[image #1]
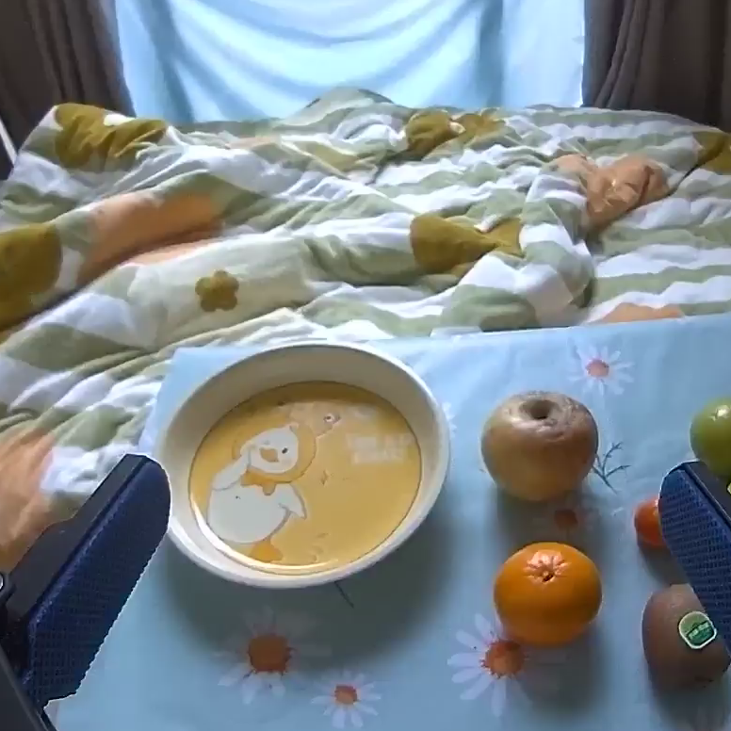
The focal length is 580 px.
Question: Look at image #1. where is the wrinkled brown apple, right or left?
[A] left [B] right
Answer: B

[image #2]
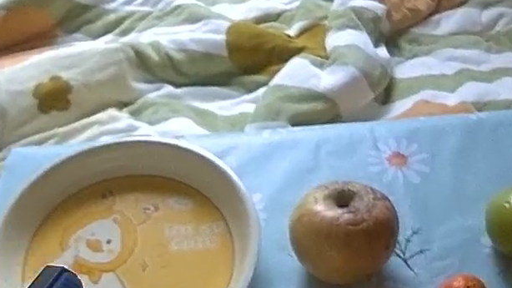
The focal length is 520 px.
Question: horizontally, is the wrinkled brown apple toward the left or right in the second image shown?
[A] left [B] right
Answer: B

